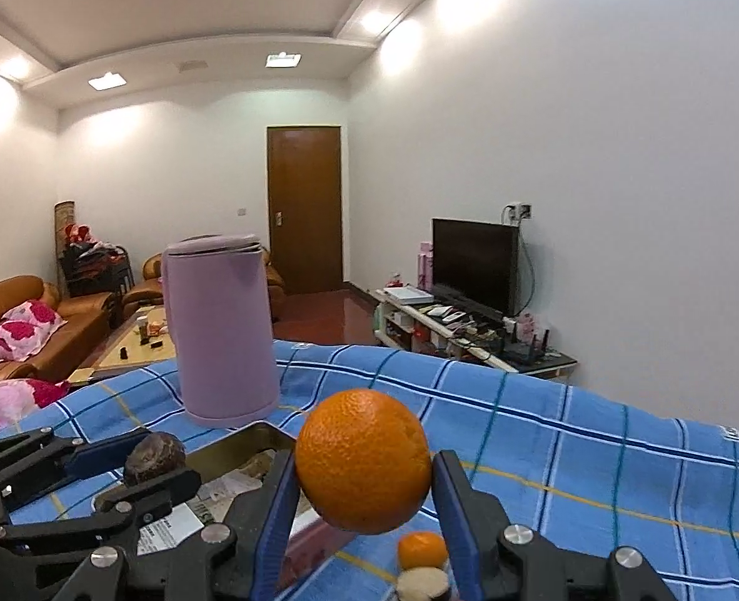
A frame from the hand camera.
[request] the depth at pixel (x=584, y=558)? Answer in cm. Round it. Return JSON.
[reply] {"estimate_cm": 6}
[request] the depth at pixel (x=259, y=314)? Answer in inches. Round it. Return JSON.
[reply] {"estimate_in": 18}
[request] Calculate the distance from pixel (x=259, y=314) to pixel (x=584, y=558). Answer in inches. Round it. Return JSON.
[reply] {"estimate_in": 17}
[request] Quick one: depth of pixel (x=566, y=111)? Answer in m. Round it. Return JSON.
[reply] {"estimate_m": 1.44}
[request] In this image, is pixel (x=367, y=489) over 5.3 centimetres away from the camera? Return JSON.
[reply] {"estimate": true}
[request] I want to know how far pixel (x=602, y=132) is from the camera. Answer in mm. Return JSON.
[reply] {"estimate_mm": 1276}
